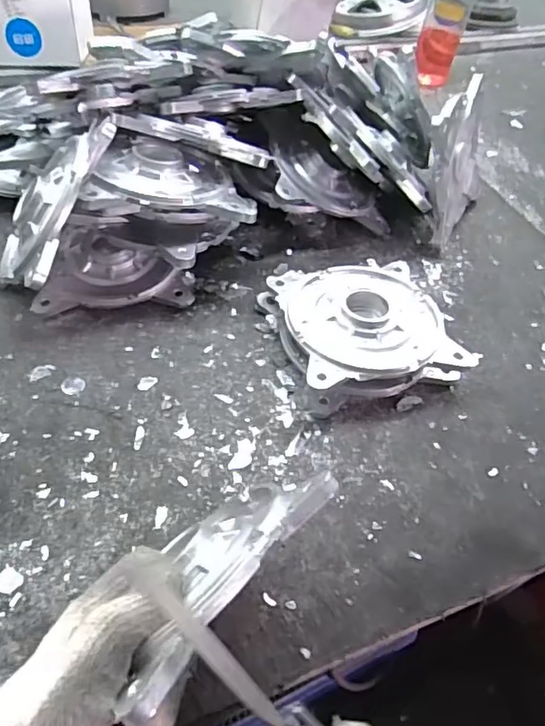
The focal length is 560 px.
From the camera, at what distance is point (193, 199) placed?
0.47 m

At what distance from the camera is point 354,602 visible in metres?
0.39

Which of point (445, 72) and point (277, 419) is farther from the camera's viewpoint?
point (445, 72)

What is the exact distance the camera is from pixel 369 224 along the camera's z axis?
2.048ft

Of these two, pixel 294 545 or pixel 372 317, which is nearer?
pixel 294 545

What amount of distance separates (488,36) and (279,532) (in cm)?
99.4

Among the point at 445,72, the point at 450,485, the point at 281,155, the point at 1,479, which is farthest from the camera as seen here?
the point at 445,72

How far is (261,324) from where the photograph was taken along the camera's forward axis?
0.53 metres

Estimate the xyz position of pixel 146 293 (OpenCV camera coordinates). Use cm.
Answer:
(-11.9, -6.6, 52.2)

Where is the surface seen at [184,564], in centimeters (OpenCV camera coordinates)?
(-4.6, 10.5, 29.6)

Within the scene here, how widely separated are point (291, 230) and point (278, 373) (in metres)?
0.20

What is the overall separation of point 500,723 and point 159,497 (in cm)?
90.6

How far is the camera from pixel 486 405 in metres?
0.51

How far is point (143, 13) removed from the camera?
0.91m

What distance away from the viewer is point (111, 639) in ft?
0.79

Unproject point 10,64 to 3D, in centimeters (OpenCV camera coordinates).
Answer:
(-34.4, -39.1, 71.4)

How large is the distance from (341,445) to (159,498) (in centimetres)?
15.3

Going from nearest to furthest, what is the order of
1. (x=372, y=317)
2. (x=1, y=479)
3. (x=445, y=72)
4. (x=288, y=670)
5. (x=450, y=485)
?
(x=288, y=670), (x=1, y=479), (x=450, y=485), (x=372, y=317), (x=445, y=72)

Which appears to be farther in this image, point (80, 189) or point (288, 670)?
point (80, 189)

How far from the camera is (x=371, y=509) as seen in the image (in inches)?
17.05

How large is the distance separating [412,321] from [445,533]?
0.589 ft

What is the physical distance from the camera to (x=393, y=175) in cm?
57.0

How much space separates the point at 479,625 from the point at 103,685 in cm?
96.0
